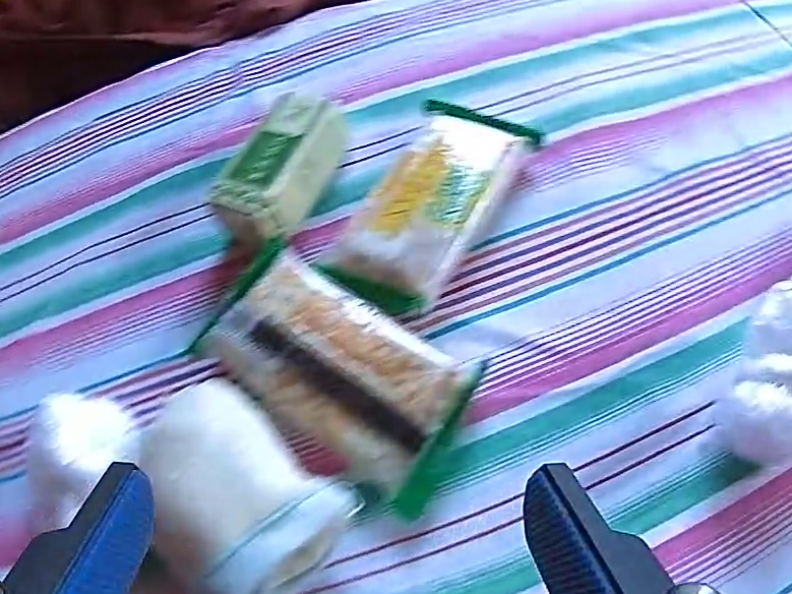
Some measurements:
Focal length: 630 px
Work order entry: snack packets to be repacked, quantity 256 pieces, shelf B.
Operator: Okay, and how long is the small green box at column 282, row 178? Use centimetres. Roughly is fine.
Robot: 8cm
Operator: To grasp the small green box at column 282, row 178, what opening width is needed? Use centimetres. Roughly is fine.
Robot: 4cm
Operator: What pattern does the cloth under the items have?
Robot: Multicoloured stripes
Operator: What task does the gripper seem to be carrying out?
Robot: It seems to be reaching in to pick up or sort small items lying on a cloth.
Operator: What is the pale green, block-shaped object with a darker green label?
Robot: It is a small box or wrapped block, such as a packaged bar of soap.
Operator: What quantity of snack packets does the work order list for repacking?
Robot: 256 pieces
